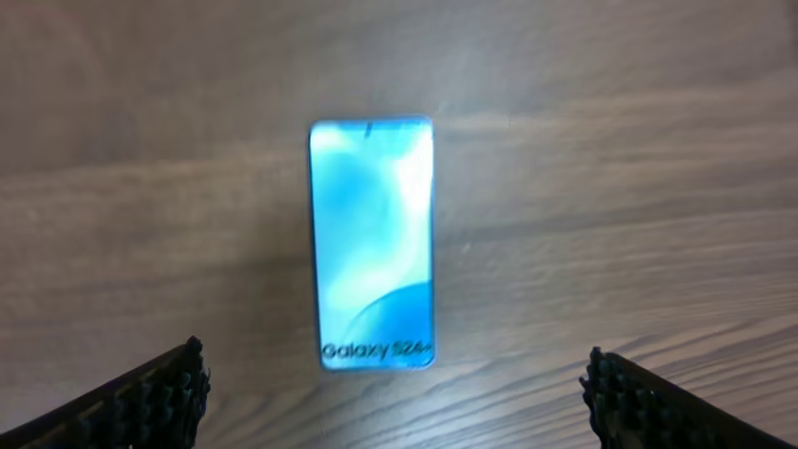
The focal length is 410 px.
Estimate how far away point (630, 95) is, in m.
0.260
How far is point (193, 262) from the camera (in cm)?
26.0
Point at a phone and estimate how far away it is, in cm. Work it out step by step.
Pixel: (369, 157)
Edge pixels: (370, 120), (375, 369)
Size in pixels = sqrt((375 - 370)^2 + (369 - 120)^2) = 249 px
Physical size ≈ 15.8 cm
Distance = focal length * physical size / size in pixels = 410 * 15.8 / 249 = 26.0 cm
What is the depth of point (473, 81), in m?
0.256
